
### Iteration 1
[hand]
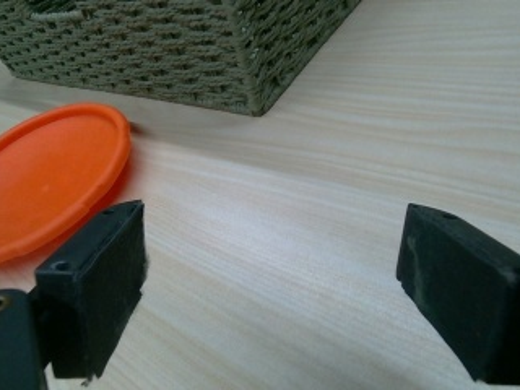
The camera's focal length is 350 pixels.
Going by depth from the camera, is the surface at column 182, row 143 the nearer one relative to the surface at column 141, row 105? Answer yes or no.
Yes.
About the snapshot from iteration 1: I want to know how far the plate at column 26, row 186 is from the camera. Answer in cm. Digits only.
25.1

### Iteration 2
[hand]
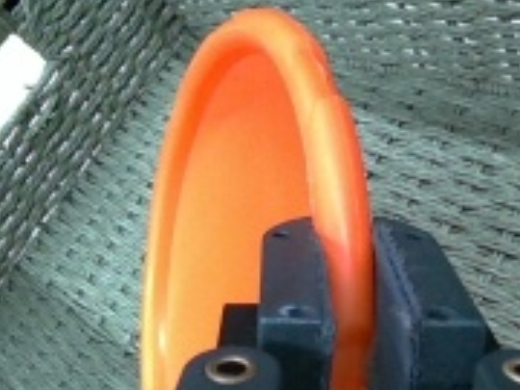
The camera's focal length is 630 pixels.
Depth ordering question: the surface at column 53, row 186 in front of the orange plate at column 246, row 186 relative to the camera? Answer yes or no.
No.
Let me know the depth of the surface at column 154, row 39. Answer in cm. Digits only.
41.3
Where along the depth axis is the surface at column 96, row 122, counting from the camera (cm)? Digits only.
40.1
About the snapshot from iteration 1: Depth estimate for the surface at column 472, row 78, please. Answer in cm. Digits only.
22.0
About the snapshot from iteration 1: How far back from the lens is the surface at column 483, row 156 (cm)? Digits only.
18.0
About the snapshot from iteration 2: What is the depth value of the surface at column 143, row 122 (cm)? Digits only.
40.8
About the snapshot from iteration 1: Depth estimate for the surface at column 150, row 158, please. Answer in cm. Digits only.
24.4
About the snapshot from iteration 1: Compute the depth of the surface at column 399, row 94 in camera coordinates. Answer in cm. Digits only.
22.7
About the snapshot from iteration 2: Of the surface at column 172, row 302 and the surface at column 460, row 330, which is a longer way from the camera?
surface at column 172, row 302
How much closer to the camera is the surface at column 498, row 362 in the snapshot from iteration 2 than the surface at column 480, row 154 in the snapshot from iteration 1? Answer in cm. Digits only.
11.3
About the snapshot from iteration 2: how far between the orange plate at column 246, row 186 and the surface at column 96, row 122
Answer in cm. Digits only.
22.6
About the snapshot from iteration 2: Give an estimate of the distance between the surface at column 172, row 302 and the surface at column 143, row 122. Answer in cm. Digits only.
19.5
